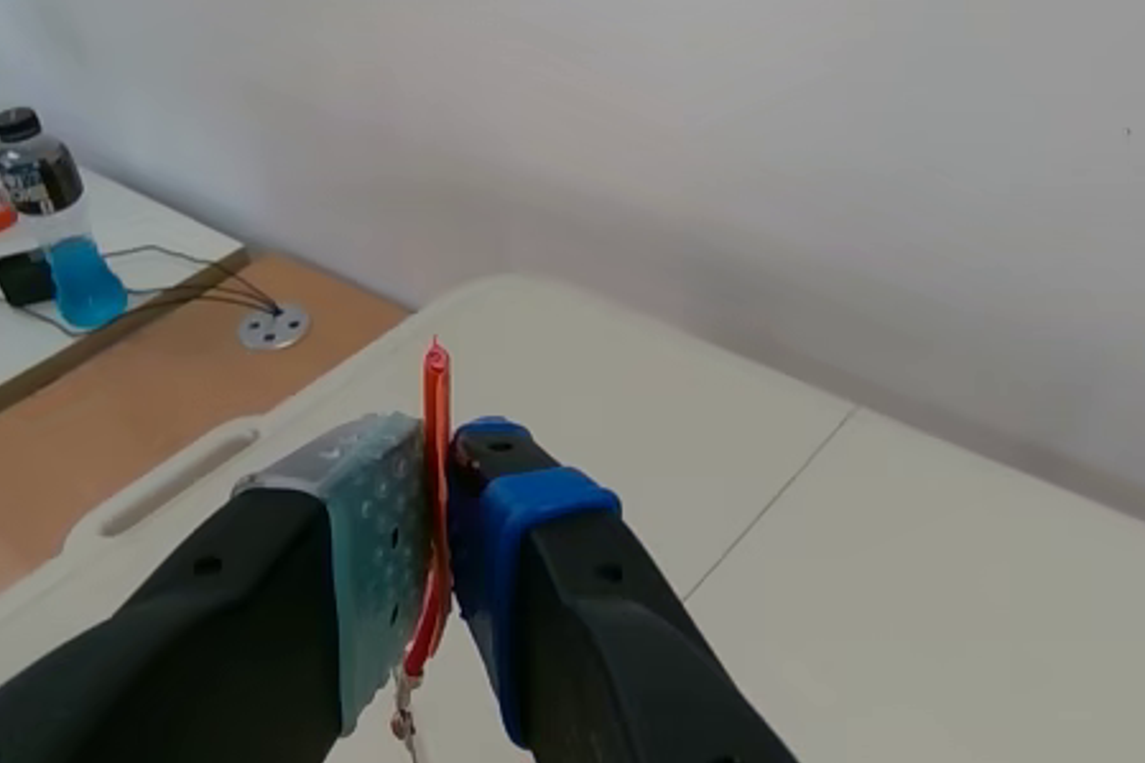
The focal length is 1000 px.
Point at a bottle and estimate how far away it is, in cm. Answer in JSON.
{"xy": [36, 167], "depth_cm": 92.4}
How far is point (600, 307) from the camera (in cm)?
65.0
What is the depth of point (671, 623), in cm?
8.5
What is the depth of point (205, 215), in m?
1.210
